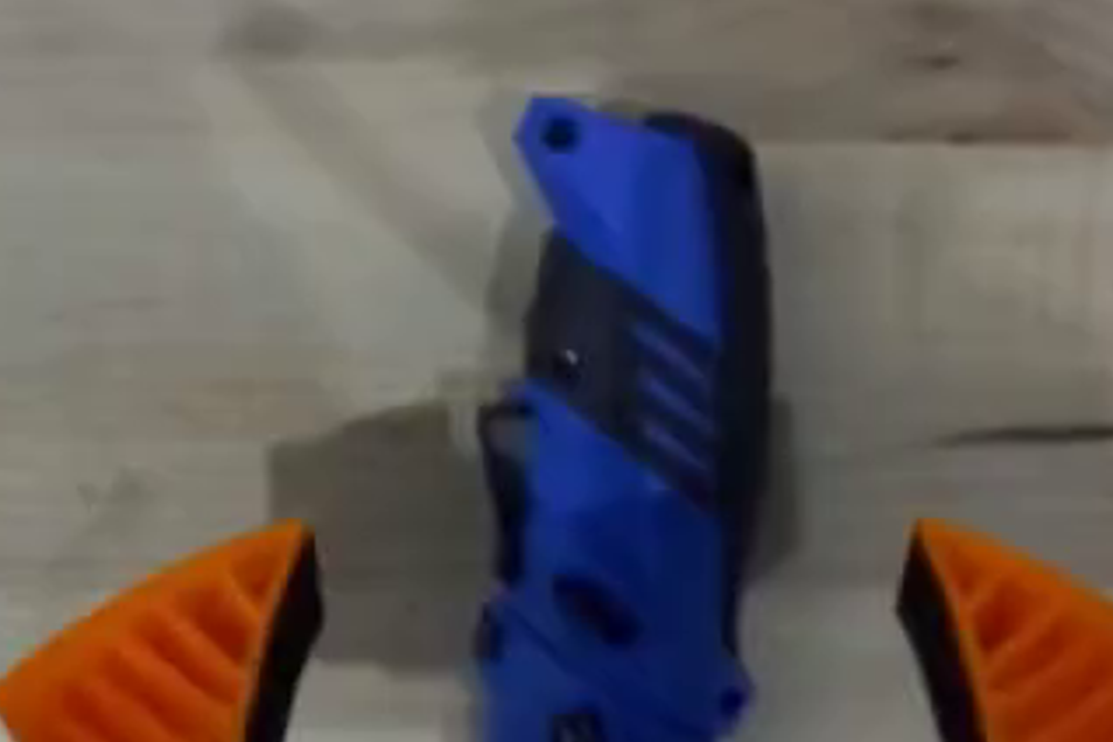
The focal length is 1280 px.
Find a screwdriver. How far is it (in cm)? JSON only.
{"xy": [621, 544], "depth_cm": 23.4}
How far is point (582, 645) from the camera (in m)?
0.237
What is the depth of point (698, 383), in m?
0.232
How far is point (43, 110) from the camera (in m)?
0.256
